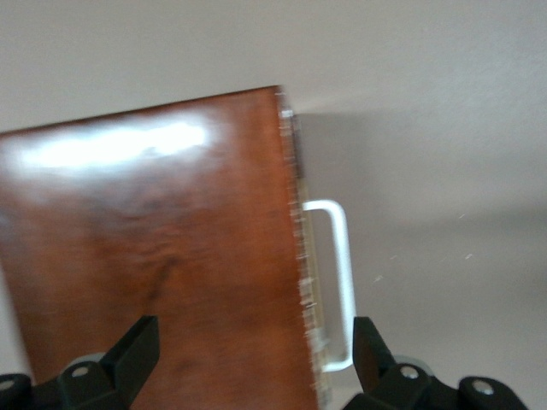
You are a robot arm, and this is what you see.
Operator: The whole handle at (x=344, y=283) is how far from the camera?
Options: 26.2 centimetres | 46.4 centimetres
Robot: 46.4 centimetres
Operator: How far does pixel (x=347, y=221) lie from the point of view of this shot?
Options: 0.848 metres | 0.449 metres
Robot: 0.449 metres
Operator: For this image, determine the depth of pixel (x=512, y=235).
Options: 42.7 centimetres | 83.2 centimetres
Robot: 42.7 centimetres
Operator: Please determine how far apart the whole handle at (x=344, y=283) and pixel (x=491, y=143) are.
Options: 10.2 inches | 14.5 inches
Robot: 10.2 inches
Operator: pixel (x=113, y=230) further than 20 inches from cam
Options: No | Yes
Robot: No
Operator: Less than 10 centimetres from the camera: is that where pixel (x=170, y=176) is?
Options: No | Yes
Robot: No
